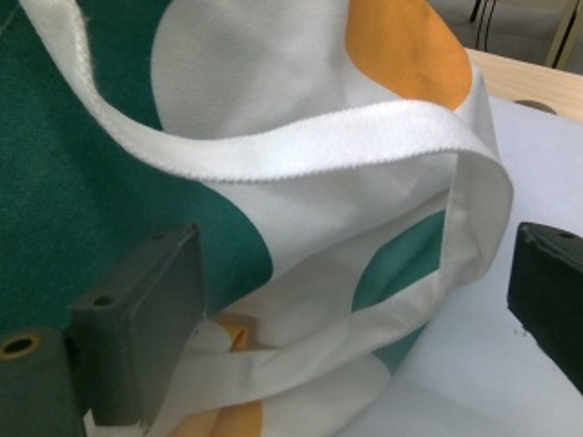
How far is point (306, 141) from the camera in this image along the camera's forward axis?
0.102 metres

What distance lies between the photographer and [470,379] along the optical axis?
0.203 metres

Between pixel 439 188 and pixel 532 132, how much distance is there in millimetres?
186

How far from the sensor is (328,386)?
0.202 metres

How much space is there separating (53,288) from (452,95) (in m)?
0.191

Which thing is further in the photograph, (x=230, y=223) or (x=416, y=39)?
(x=416, y=39)

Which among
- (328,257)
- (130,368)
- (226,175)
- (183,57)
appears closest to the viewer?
(130,368)

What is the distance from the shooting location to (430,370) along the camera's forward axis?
210 millimetres

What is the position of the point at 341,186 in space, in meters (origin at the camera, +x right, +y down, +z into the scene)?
(0.019, -0.012, 0.150)

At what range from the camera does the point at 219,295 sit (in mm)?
147

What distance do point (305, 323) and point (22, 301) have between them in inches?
4.90

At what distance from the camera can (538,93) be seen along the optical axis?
36.0cm

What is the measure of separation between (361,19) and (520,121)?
8.56 inches

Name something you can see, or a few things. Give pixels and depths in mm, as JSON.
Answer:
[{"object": "bag", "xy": [30, 182], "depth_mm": 103}]

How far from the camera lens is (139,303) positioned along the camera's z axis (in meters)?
0.069

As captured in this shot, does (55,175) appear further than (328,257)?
No

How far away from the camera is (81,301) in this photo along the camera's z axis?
6.7 cm

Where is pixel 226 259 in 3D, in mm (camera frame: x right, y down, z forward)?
(-22, 14, 141)
